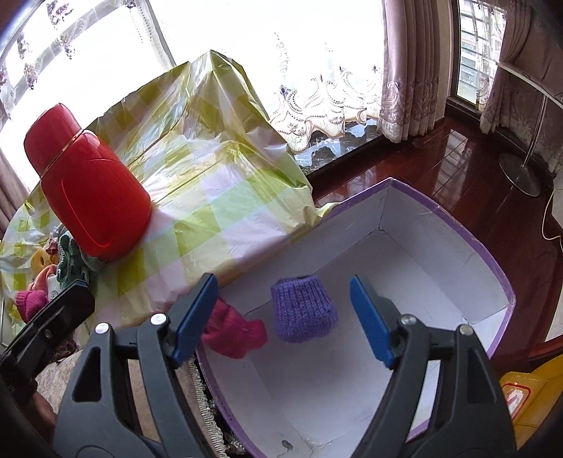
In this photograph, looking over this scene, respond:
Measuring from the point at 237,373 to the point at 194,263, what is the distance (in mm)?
144

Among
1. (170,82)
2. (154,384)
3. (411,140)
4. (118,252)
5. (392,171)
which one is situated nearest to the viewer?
(154,384)

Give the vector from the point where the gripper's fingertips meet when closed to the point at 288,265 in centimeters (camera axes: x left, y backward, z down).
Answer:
(-0.4, -13.8, 2.1)

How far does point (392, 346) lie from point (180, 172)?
14.75 inches

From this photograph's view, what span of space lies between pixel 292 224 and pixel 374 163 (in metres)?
1.07

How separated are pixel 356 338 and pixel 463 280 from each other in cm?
17.3

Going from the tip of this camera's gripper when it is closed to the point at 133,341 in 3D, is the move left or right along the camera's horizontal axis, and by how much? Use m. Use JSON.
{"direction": "left", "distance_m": 0.059}

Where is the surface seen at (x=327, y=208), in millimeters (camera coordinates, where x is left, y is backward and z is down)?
(-48, -235, -12)

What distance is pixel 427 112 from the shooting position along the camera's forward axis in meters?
0.95

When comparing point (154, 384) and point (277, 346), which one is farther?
point (277, 346)

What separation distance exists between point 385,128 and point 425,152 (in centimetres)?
32.6

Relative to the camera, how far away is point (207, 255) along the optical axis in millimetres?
217

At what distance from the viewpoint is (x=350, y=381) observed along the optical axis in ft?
0.72

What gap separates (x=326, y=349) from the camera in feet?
0.84

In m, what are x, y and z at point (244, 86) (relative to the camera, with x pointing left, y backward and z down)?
(0.061, -0.282, -0.202)

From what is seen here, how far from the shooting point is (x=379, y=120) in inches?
41.86

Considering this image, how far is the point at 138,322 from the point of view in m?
0.18

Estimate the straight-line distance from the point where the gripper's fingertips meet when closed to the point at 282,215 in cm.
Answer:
10.6

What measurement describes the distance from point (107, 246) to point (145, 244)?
0.06 m

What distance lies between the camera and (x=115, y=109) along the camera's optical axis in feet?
1.46

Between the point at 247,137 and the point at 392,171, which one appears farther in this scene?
the point at 392,171

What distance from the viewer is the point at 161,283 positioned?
20.6 cm

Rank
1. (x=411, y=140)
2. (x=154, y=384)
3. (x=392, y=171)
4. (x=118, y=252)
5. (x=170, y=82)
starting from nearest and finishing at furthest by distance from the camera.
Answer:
(x=154, y=384) < (x=118, y=252) < (x=170, y=82) < (x=392, y=171) < (x=411, y=140)

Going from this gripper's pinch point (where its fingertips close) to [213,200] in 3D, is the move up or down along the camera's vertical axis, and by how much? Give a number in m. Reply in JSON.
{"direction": "up", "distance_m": 0.061}

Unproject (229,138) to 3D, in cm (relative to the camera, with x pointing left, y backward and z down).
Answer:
(9.5, -34.8, -13.9)

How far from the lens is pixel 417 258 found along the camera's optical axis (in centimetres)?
29.2
